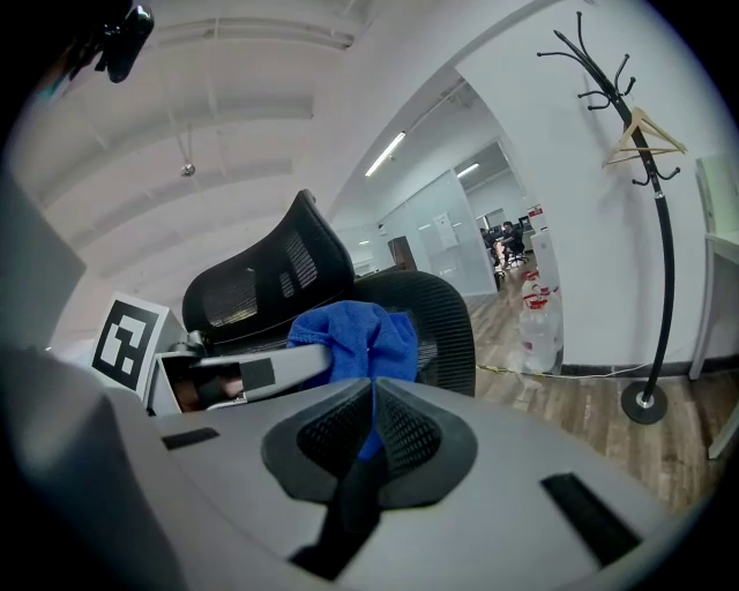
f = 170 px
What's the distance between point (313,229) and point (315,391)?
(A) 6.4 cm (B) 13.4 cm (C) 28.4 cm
B
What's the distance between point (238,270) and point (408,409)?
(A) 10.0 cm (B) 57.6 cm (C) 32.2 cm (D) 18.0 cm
C
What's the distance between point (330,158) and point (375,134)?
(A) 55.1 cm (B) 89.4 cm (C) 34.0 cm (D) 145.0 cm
B
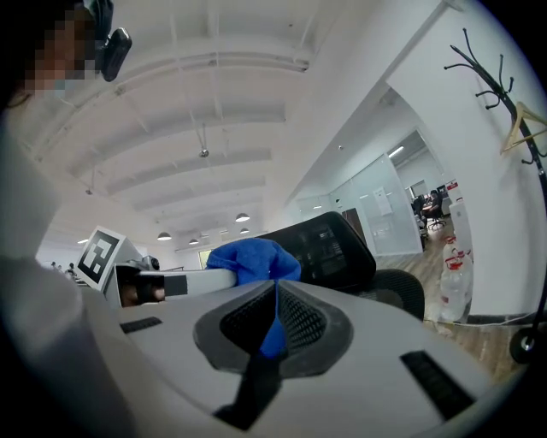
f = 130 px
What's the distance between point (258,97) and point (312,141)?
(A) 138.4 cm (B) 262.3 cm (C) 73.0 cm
A
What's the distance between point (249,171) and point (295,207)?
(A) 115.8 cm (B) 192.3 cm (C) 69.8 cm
B
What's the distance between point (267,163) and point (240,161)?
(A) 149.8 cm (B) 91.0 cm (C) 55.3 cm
B
